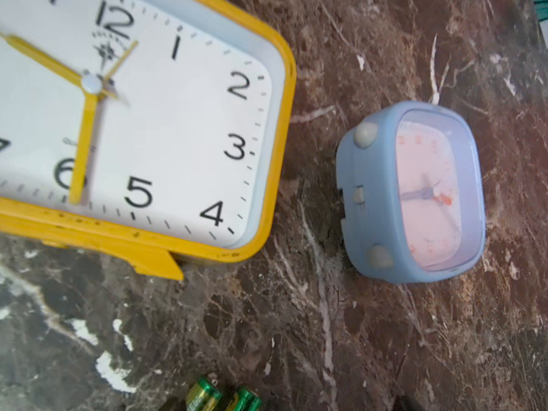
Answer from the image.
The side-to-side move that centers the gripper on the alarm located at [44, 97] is 8.5 centimeters to the left.
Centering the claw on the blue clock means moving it 6.5 centimeters to the right and 3.4 centimeters up.
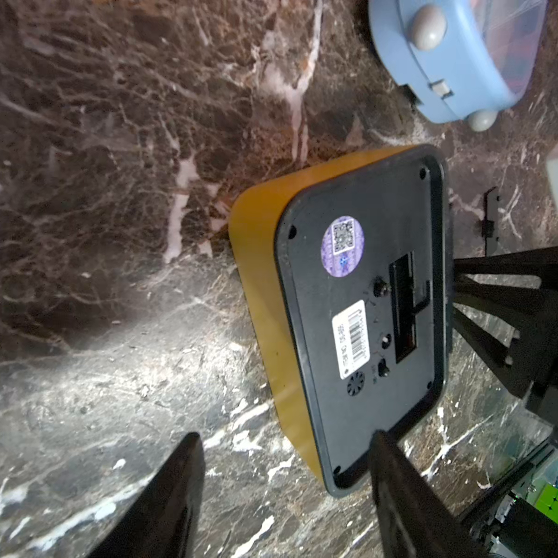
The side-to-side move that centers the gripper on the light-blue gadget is 7.2 centimeters to the right.
